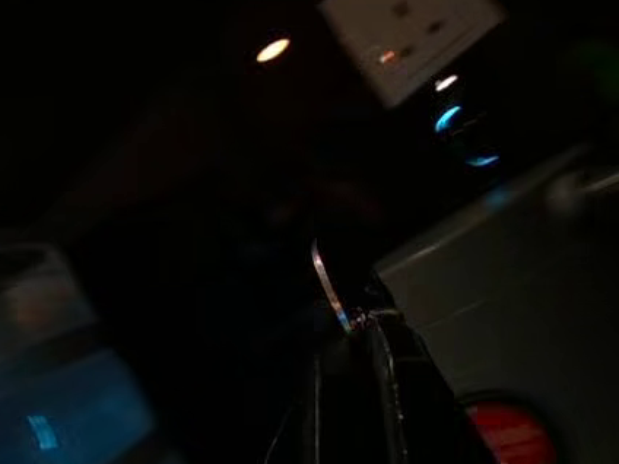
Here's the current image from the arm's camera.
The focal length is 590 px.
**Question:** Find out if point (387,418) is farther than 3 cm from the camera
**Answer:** Yes.

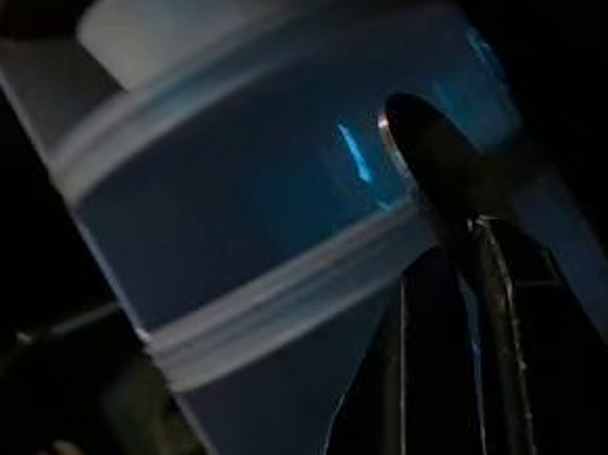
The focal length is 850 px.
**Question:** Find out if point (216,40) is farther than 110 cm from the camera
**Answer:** No.

